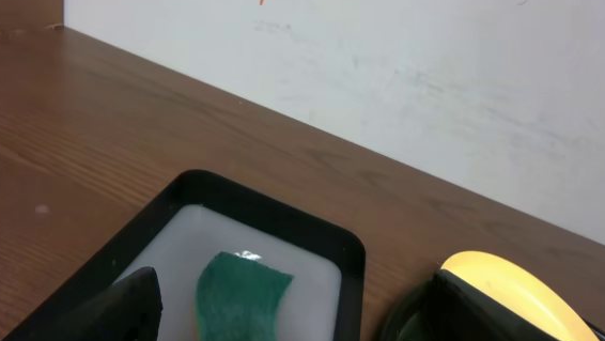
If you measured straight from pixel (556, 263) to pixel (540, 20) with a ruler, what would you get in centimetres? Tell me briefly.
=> ~34.2 centimeters
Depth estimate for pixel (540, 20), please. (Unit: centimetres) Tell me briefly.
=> 47.2 centimeters, roughly.
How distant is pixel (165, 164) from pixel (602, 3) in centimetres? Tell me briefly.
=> I'd say 58.7 centimeters.
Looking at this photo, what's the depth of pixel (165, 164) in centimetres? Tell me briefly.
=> 39.4 centimeters.
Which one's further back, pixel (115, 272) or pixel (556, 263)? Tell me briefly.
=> My answer is pixel (556, 263).
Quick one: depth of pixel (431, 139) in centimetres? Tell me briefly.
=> 58.3 centimeters or so.
